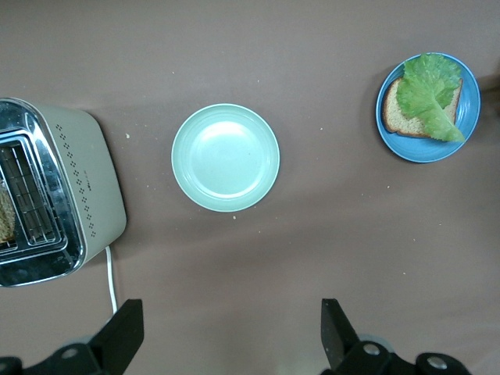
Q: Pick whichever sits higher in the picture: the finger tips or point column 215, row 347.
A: The finger tips are higher in the picture.
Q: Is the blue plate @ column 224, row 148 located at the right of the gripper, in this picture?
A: Nope
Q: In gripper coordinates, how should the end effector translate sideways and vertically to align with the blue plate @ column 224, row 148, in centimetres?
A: It's 4.4cm to the left and 10.5cm up.
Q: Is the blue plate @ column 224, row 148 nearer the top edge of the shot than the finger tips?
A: Yep.
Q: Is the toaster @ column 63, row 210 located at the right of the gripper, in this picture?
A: Nope
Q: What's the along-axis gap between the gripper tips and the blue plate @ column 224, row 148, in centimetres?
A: About 41.7cm, forward only.
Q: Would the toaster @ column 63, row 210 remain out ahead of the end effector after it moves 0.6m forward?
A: Nope
